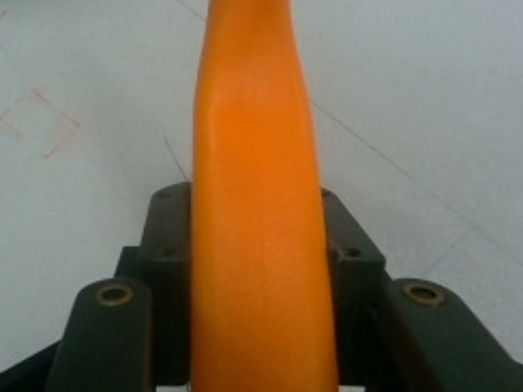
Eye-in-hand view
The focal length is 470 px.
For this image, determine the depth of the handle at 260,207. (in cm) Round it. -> 8 cm, roughly.
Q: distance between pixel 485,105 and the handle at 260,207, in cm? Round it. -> roughly 16 cm
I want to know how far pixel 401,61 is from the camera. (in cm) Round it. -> The camera is 22 cm from pixel 401,61.
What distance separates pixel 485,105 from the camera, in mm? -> Somewhere near 203 mm.
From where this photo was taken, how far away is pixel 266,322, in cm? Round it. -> It's about 7 cm away.
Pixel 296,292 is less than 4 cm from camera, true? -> no
